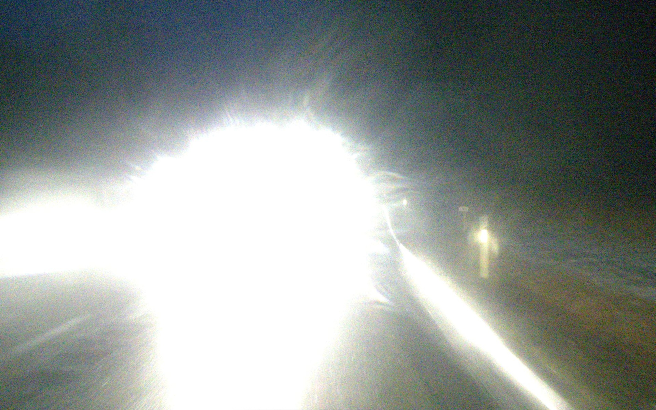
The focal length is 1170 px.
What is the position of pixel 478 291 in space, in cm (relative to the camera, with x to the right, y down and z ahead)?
(199, 118, 1524)

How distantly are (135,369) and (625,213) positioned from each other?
17038 millimetres

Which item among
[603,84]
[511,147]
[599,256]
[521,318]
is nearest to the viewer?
[521,318]

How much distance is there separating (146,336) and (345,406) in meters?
4.16

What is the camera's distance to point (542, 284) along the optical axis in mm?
15874

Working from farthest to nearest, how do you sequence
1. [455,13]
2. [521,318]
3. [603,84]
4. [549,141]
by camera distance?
1. [455,13]
2. [549,141]
3. [603,84]
4. [521,318]

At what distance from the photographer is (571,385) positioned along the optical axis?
8.33 m

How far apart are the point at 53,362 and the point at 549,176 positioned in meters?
26.1

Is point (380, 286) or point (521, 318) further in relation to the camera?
point (380, 286)

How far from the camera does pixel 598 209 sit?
2639 cm

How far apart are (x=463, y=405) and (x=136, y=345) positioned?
3830mm

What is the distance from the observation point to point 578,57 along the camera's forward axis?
100 feet

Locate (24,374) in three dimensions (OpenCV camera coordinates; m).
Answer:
(-2.39, 1.37, 9.29)

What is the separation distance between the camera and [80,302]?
15.1 meters

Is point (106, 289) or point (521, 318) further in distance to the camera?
point (106, 289)

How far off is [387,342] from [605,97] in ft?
72.0

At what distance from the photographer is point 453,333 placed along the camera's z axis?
12.2 metres

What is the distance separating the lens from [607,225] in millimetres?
25574

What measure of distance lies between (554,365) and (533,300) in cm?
533

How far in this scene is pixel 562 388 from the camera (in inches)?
329

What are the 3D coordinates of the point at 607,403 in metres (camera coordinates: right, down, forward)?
(1.80, 1.29, 7.47)

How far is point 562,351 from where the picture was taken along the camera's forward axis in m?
9.93

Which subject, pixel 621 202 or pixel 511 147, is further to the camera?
pixel 511 147
